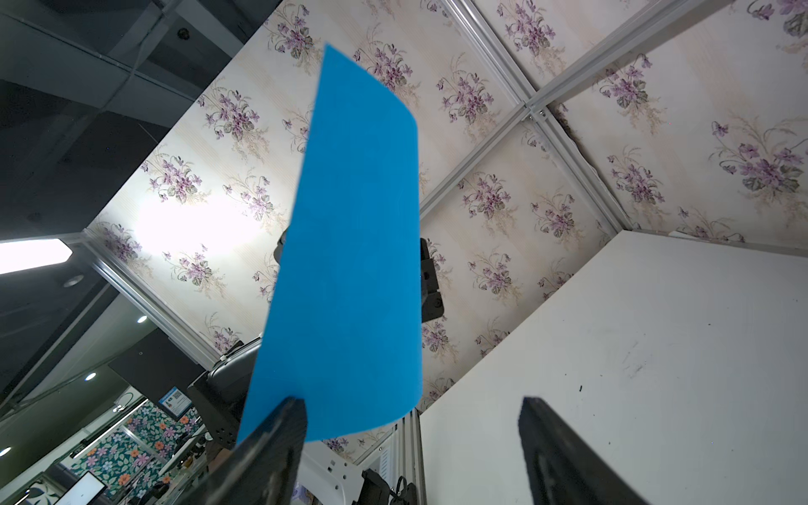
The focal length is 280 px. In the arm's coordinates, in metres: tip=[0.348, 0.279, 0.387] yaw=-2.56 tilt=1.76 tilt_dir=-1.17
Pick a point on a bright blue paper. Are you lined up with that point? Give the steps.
Bright blue paper: at (341, 348)
Going straight down, the gripper lands: below the picture
Error right in the picture ~ -0.008 m
Error up in the picture ~ 0.011 m
Picture right, in the arm's axes = (cos(yaw), sin(yaw)) = (cos(-2.56), sin(-2.56)) = (-0.836, -0.549)
Picture up, in the arm's axes = (-sin(yaw), cos(yaw)) = (0.549, -0.836)
Move = error right * picture right + error up * picture up = -0.008 * (-0.836, -0.549) + 0.011 * (0.549, -0.836) = (0.013, -0.005) m
New position = tip + move = (0.348, 0.279) + (0.013, -0.005) = (0.361, 0.274) m
Distance to move = sqrt(0.013**2 + (-0.005)**2) = 0.014 m
Lined up (within 0.02 m)? 0.014 < 0.02, so yes
